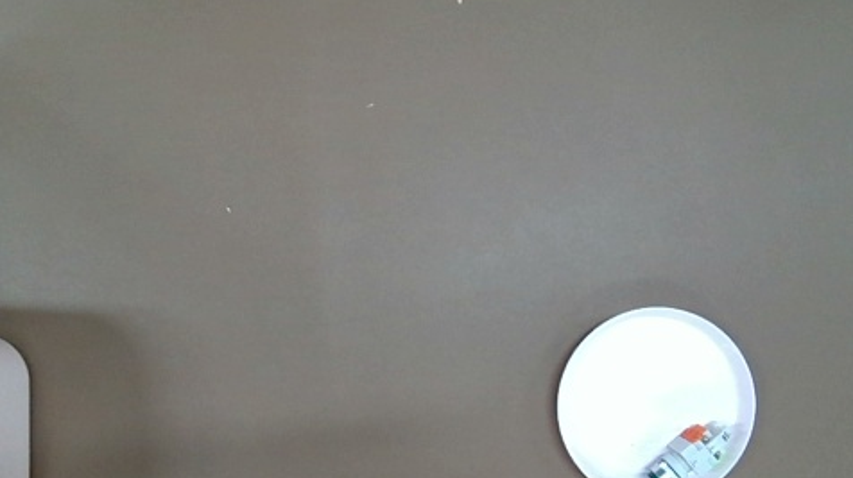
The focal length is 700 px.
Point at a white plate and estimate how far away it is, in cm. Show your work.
Location: (656, 369)
Edges: (558, 406), (755, 406)
Apparent size = 755 - 558 = 197 px
Actual size ≈ 18.3 cm
Distance from the camera = focal length · actual size / apparent size = 700 · 18.3 / 197 = 65.0 cm
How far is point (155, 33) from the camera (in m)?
0.657
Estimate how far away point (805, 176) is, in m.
0.649
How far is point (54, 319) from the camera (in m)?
0.671
